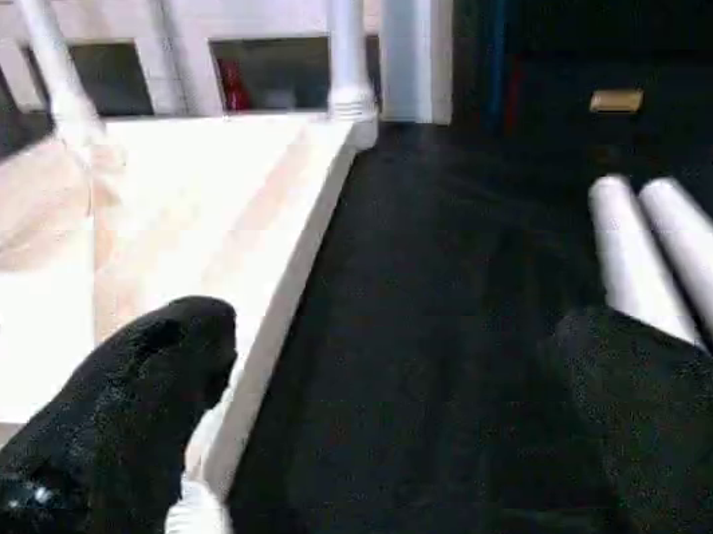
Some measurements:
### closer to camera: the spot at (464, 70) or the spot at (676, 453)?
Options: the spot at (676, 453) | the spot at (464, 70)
the spot at (676, 453)

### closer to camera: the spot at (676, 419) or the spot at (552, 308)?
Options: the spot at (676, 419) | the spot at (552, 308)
the spot at (676, 419)

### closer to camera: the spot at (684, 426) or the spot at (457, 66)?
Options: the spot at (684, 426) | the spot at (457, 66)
the spot at (684, 426)

